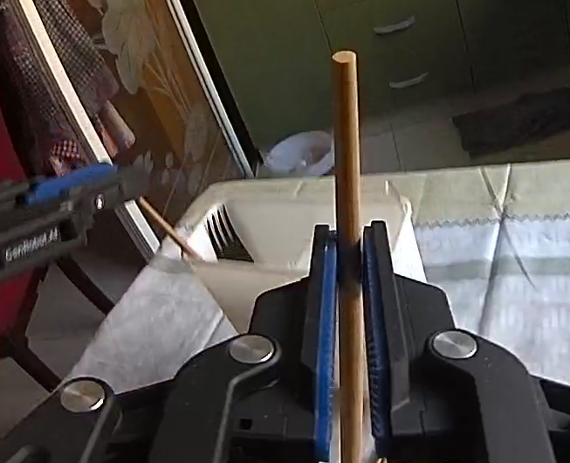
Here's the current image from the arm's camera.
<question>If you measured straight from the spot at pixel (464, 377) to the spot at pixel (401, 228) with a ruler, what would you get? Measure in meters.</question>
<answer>0.22</answer>
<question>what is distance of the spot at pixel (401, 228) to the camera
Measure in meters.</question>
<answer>0.30</answer>
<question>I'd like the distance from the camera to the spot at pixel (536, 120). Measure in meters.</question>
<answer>1.70</answer>
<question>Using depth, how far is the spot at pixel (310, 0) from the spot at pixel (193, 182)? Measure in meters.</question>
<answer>0.73</answer>
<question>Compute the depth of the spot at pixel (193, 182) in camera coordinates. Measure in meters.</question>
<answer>1.53</answer>
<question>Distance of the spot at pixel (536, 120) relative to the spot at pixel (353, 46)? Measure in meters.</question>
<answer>0.70</answer>
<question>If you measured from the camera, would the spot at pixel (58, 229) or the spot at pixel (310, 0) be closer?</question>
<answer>spot at pixel (58, 229)</answer>
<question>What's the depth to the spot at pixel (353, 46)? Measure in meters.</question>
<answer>1.78</answer>
